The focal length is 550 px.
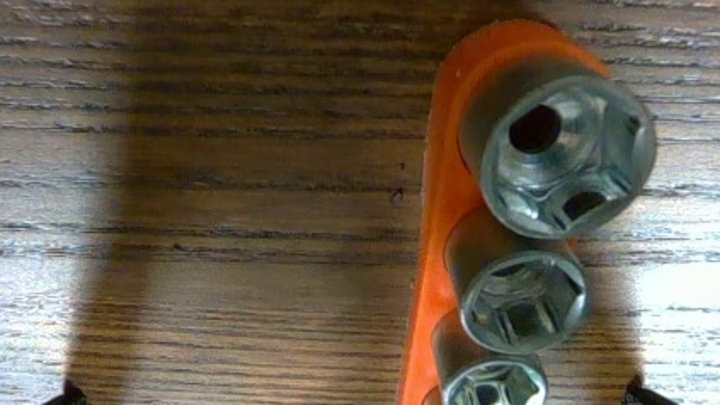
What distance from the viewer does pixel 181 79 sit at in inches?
2.67

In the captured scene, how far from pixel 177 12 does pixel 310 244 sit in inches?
1.35

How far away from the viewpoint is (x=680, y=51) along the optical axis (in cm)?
6.6

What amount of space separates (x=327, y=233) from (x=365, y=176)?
10 millimetres

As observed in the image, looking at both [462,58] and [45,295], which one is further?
[45,295]

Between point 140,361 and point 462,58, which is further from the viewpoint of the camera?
point 140,361

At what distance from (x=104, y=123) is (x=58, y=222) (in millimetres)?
18

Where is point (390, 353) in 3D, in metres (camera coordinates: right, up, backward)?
(0.005, -0.025, -0.089)

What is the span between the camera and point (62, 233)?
7.8 cm

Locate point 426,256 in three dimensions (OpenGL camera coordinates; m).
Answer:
(0.008, -0.007, -0.068)

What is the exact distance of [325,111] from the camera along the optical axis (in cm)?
7.0

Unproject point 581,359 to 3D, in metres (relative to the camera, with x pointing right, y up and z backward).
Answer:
(0.036, -0.026, -0.090)

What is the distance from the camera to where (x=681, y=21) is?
6.5cm

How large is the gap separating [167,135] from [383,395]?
0.182 ft

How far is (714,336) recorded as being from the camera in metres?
0.09

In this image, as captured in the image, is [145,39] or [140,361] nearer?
[145,39]

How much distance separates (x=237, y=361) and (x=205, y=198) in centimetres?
3.0

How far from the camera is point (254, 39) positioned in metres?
0.07

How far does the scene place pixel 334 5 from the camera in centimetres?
6.4

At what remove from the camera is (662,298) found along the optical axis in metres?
0.08

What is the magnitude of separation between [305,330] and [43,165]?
44 mm
